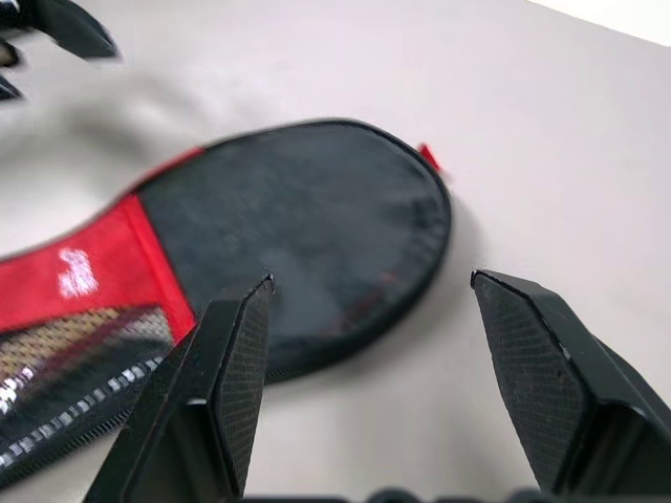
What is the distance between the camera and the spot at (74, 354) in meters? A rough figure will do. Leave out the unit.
0.19
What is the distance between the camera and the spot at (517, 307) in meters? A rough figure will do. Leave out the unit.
0.08
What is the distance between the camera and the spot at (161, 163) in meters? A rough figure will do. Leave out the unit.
0.30
